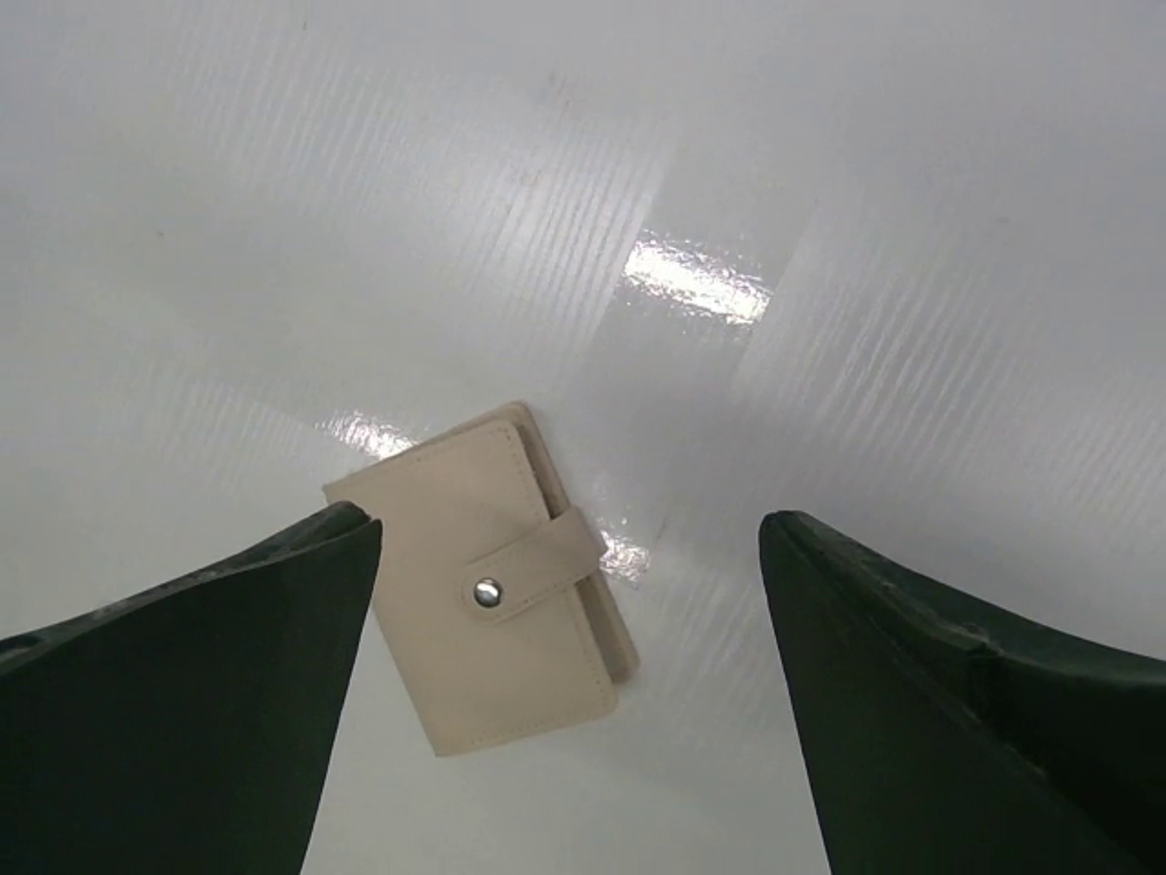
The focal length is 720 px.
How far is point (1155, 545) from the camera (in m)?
0.217
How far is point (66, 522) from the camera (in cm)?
28.5
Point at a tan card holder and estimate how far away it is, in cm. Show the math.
Location: (500, 620)
Opposite edges: (431, 442), (551, 727)
Size in pixels = sqrt((551 - 431)^2 + (727 - 442)^2) = 309 px
Actual size ≈ 10.5 cm
Distance = focal length * actual size / size in pixels = 720 * 10.5 / 309 = 24.5 cm
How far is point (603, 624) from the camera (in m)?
0.244
